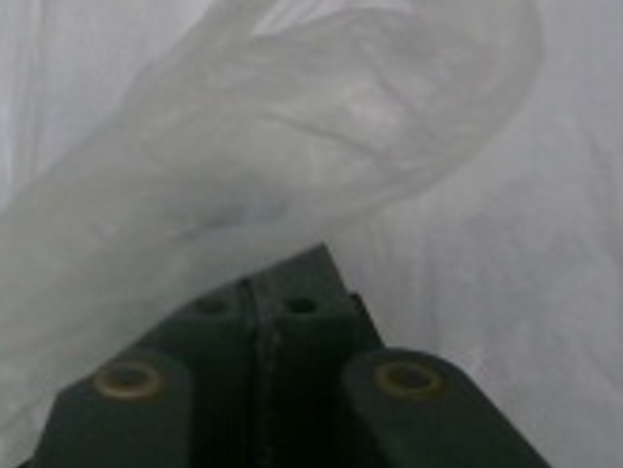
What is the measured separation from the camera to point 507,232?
0.164 meters

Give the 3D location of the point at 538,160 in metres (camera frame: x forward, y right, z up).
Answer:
(0.167, 0.042, 0.014)

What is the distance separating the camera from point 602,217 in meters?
0.165

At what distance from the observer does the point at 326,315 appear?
0.083 metres

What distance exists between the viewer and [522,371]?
0.157 m

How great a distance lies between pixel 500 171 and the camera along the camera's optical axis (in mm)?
164

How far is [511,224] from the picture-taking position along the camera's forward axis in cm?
16.4

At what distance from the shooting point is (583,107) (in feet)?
0.560

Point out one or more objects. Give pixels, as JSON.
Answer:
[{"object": "bag", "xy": [251, 149]}]

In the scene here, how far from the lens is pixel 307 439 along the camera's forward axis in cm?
8.3
